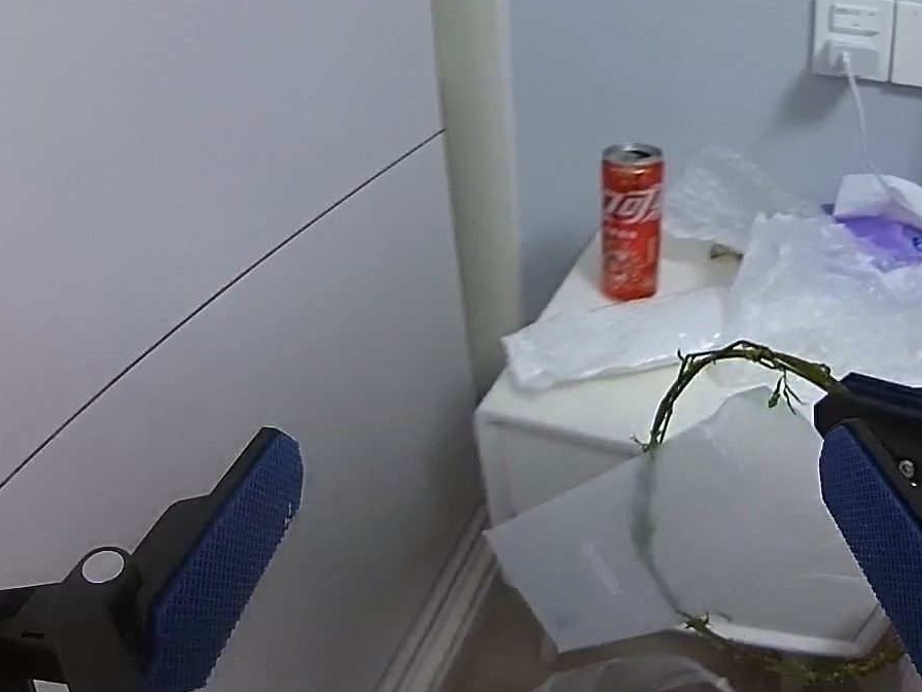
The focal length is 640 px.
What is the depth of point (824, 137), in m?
0.646
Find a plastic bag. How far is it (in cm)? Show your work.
Pixel: (714, 203)
Edges: (716, 242), (764, 171)
Size in the image = sqrt((764 - 716)**2 + (242 - 171)**2) = 86 px
Physical size ~ 8.6 cm
Distance from the camera = focal length * physical size / size in the image = 640 * 8.6 / 86 = 64.0 cm
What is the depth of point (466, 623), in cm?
78.5
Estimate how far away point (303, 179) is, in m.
0.473
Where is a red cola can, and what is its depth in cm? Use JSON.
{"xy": [634, 171], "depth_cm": 54.4}
